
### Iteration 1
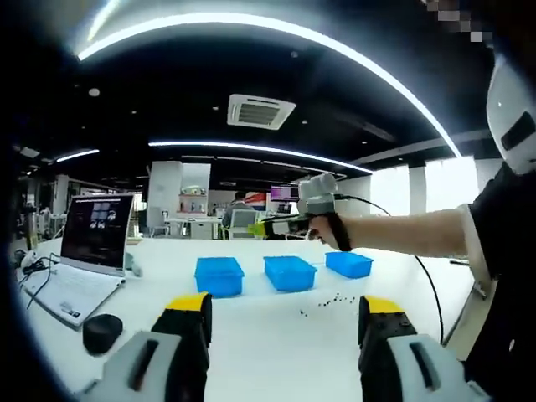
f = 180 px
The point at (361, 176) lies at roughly 4.56 meters from the camera.
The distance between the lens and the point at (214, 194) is 4.70 meters.

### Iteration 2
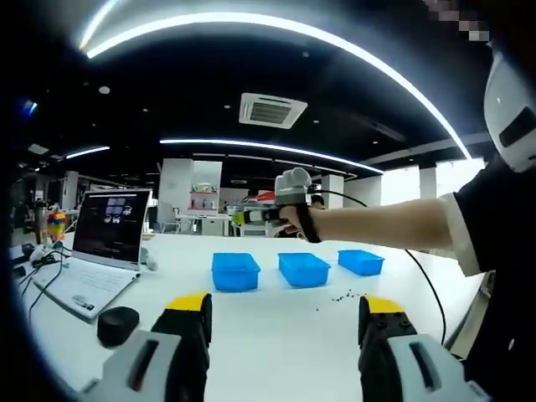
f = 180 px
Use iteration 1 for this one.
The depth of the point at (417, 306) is 0.28 meters.
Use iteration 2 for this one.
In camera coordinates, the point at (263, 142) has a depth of 3.72 meters.
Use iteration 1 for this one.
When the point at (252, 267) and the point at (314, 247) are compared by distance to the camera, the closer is the point at (252, 267).
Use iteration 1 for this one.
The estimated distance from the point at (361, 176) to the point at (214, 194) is 4.21 meters.
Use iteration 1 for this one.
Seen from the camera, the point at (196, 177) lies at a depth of 3.84 meters.
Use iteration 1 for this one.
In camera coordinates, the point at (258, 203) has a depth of 4.72 meters.
